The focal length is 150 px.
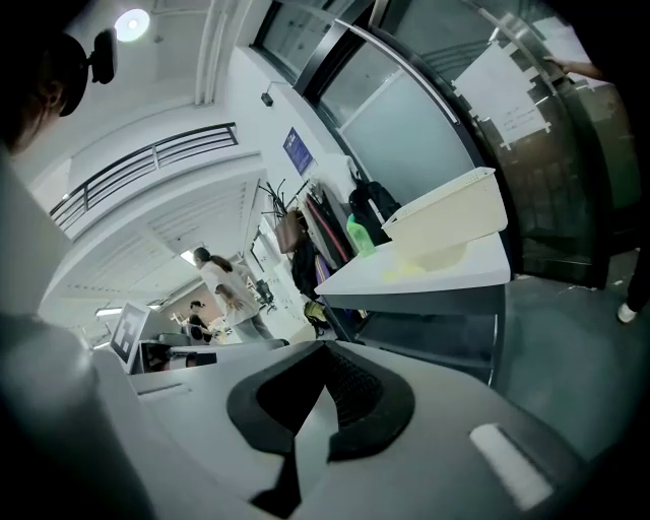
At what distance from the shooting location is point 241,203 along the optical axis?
2945 millimetres

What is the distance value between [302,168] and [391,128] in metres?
0.953

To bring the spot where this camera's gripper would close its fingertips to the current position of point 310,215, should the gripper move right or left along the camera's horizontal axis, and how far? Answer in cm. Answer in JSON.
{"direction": "left", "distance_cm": 12.0}

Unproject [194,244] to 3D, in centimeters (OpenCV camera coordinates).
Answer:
(-294.1, -42.8, 283.9)

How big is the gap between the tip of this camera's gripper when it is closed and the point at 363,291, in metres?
0.400

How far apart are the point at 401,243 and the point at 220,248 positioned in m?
4.946

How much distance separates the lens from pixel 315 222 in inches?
50.05

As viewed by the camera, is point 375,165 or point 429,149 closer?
point 429,149

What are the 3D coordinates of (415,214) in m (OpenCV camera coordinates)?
(0.252, -0.135, 0.381)

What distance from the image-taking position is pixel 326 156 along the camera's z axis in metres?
1.090

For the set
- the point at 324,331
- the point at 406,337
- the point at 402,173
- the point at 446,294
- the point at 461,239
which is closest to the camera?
the point at 446,294

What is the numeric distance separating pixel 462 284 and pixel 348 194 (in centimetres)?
99.9

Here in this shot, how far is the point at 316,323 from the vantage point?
6.048 ft

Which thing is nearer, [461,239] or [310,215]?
[461,239]

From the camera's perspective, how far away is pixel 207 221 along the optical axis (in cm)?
266.1

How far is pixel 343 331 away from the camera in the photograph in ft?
2.518

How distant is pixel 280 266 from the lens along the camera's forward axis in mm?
2086

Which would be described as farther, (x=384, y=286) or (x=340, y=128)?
(x=340, y=128)

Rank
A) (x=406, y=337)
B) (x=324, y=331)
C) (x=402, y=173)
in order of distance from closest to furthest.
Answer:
(x=406, y=337)
(x=402, y=173)
(x=324, y=331)

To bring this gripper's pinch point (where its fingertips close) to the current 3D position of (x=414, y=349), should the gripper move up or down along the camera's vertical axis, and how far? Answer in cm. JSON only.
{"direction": "down", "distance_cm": 28.9}

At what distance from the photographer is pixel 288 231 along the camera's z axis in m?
1.254

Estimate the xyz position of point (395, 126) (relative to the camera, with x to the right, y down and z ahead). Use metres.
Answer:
(0.598, -1.162, 0.980)

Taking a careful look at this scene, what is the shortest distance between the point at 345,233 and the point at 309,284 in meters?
0.601

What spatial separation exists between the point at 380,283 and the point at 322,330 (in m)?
1.638

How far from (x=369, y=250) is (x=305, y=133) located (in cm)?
132.9

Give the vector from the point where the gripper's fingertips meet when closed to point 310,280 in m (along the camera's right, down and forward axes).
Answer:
(-0.131, 0.111, 1.307)

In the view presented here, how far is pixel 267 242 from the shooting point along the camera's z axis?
228.0cm
